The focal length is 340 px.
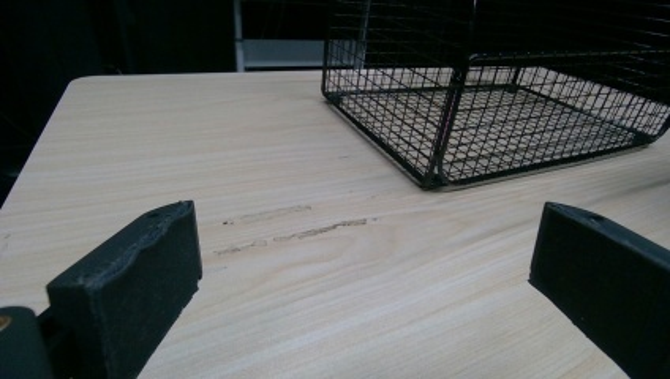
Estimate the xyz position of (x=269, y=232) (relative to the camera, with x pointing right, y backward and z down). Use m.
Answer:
(-0.038, -0.204, 0.026)

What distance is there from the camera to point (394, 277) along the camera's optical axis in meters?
0.181

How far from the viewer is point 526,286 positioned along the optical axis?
183 millimetres

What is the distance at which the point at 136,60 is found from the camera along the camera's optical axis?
1310 mm

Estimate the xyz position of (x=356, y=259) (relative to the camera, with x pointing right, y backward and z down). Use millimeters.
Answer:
(13, -191, 40)

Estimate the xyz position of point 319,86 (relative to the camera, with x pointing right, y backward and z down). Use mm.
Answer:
(-18, -463, -139)

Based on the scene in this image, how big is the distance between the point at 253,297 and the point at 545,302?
0.147m

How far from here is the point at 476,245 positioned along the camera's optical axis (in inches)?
8.21

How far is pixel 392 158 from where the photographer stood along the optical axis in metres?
0.297

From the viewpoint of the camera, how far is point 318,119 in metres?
0.360

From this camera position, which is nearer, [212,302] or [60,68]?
[212,302]

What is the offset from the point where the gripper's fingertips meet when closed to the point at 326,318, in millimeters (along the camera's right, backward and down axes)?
(-14, -44, 53)

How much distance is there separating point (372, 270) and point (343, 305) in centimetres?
2.9

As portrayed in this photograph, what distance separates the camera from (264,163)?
274 millimetres

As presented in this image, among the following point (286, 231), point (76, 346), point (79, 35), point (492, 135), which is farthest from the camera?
point (79, 35)

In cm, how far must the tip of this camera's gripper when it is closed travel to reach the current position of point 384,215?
11.7

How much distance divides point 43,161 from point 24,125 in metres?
1.247

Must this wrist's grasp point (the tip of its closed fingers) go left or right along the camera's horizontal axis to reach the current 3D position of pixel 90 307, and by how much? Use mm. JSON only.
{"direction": "left", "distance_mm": 47}

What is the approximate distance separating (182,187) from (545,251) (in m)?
0.222

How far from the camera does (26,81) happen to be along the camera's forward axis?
1104mm

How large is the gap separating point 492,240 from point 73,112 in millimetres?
381

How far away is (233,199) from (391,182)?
0.387ft

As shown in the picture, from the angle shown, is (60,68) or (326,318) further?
(60,68)

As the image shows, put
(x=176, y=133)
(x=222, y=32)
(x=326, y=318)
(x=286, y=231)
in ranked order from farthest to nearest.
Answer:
(x=222, y=32) → (x=176, y=133) → (x=286, y=231) → (x=326, y=318)

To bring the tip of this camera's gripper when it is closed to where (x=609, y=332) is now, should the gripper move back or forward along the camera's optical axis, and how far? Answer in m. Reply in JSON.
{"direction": "back", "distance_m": 0.051}

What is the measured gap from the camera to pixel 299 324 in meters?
0.153

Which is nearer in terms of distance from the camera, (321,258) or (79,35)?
(321,258)
